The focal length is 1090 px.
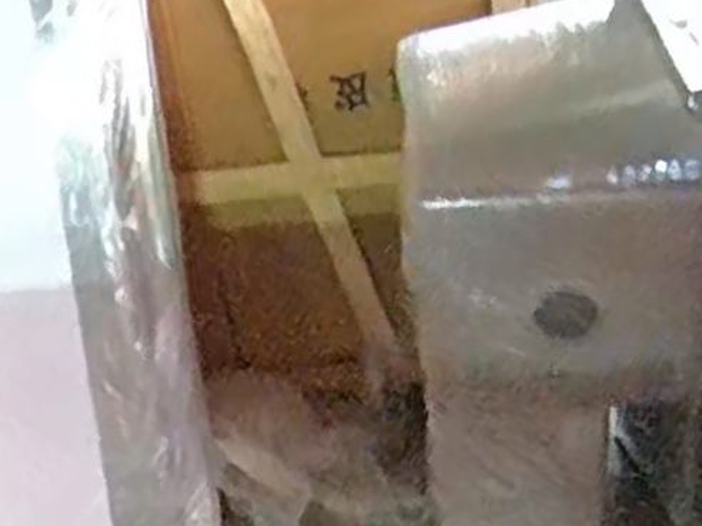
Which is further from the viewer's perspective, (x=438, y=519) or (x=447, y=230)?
(x=438, y=519)

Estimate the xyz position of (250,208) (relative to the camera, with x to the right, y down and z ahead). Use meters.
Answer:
(-0.187, -0.101, 2.028)

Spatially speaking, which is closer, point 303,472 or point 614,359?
point 614,359

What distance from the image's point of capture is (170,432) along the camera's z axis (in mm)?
1857

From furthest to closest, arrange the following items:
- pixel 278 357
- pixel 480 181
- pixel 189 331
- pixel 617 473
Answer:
pixel 278 357, pixel 189 331, pixel 617 473, pixel 480 181

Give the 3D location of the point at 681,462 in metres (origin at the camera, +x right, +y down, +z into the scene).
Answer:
(0.487, 0.295, 1.618)

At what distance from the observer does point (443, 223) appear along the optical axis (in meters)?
1.483

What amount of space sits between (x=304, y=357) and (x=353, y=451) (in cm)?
20.8

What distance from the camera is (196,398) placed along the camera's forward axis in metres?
1.888

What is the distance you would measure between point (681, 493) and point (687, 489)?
0.041ft

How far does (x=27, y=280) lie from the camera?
1.761 metres

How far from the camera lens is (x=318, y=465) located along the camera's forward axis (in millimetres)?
1987

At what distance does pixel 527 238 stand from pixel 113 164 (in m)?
0.687

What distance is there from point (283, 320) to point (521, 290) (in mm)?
690

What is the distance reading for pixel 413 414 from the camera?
2.130m

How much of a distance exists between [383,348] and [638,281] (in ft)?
2.479

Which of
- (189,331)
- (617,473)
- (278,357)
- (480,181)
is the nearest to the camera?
(480,181)

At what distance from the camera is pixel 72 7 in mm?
1673

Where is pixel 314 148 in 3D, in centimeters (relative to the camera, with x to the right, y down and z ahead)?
(-6.6, -20.8, 198.8)

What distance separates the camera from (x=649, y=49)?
4.348 ft

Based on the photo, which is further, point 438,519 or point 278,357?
point 278,357

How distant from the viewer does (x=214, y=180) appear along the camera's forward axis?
2000mm

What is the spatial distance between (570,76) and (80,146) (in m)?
0.792
